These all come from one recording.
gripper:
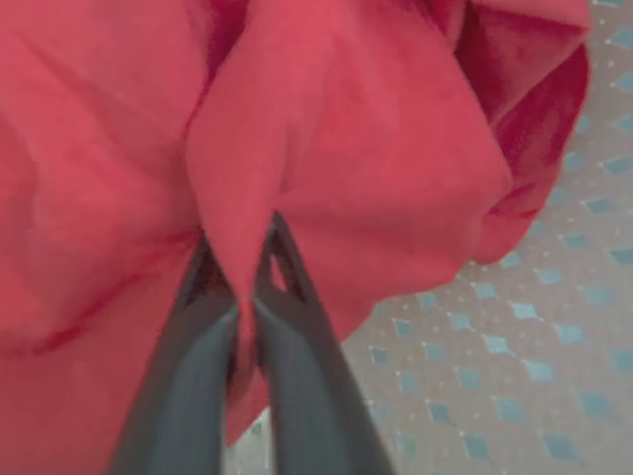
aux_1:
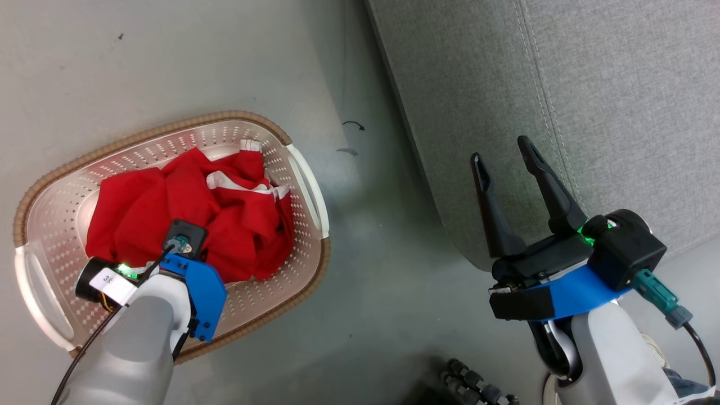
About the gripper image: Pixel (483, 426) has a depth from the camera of 5 inches.
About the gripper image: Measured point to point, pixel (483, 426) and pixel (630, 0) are 5 inches apart.
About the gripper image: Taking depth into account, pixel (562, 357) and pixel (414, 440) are 2 inches apart.
